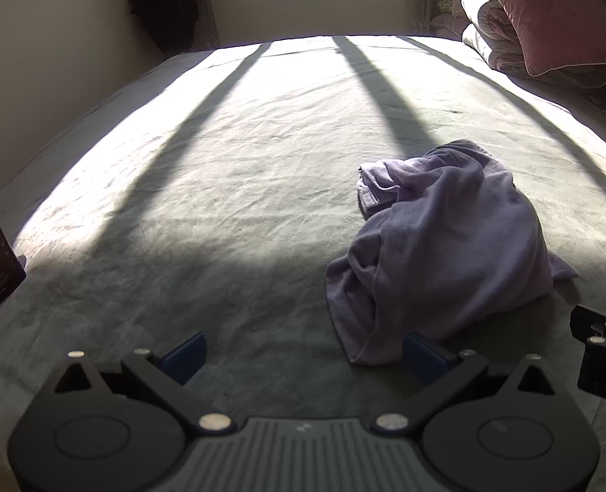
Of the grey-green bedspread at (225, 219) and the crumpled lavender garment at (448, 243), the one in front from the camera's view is the crumpled lavender garment.
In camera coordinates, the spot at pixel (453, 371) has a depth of 78 mm.
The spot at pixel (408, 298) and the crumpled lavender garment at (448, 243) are 47 mm apart.
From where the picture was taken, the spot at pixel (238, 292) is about 223 mm away.
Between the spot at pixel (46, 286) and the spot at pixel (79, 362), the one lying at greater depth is the spot at pixel (46, 286).
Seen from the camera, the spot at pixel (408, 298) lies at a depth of 172 mm.
